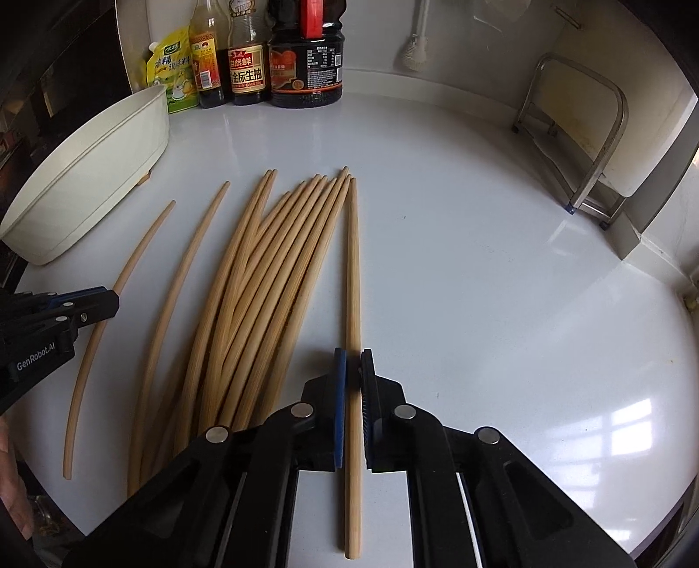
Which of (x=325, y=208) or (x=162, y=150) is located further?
(x=162, y=150)

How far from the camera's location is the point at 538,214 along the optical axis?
207 mm

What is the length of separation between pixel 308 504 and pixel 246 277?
122 millimetres

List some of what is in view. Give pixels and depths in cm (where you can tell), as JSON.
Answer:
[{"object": "metal rack", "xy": [581, 144]}, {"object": "worktop", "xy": [480, 261], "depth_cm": 16.9}]

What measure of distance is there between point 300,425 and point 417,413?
0.034 meters

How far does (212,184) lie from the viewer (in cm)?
19.7

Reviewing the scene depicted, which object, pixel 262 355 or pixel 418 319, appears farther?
pixel 418 319

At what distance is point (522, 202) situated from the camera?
212mm

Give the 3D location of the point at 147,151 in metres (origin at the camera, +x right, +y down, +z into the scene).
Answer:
(-0.208, -0.149, 0.184)

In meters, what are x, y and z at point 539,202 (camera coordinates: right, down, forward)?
(0.196, -0.099, 0.217)

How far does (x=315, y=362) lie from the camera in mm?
129

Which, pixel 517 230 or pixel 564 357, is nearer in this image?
pixel 564 357

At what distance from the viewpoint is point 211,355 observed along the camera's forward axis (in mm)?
114

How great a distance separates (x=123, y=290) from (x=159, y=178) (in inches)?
5.54

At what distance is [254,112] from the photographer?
0.930 feet

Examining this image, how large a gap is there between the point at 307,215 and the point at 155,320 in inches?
4.79

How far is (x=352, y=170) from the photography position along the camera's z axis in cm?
21.0

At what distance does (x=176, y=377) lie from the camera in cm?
11.2
